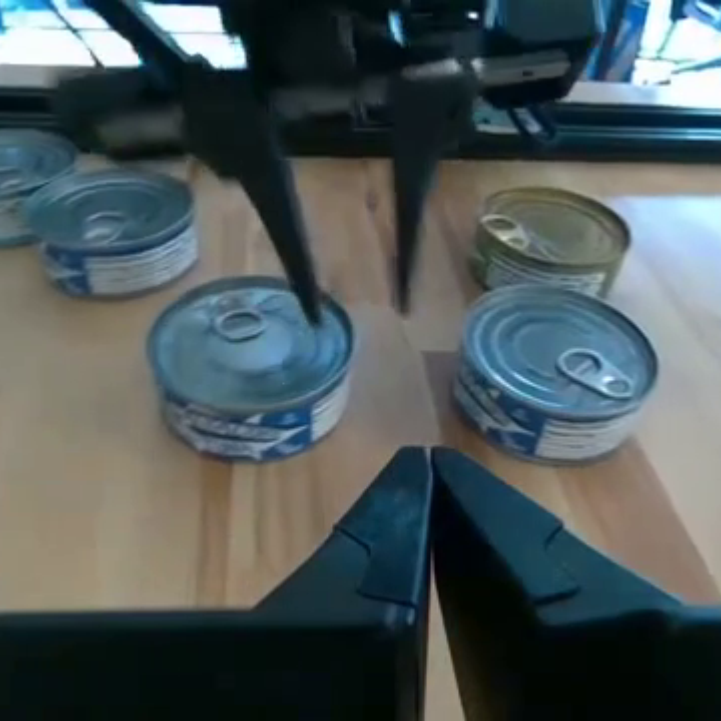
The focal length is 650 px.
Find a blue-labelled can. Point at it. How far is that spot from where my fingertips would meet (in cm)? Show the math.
Where the fingertips would meet: pixel (438, 472), depth: about 10.9 cm
Blue-labelled can: pixel (255, 361), depth: about 26.1 cm
Ahead = object depth - fingertip depth = 26.1 - 10.9 = 15.2 cm
Right of the fingertips: about -5.8 cm
Down from the fingertips: about -1.9 cm
Total distance = sqrt(ahead^2 + right^2 + down^2) = sqrt(15.2^2 + (-5.8)^2 + (-1.9)^2) = 16.4 cm
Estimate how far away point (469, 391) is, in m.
0.278
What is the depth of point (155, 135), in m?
0.228
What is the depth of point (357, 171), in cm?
46.5
